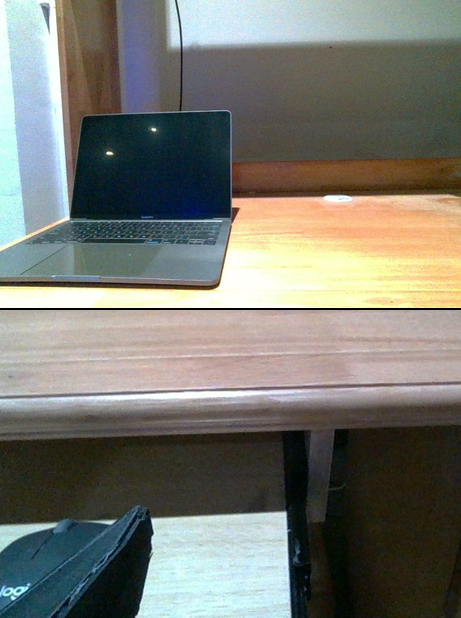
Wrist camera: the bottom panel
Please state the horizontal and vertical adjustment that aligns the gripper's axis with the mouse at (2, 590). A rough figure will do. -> 5 inches to the left, 3 inches down
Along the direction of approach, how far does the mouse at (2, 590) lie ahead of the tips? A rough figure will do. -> 2 inches
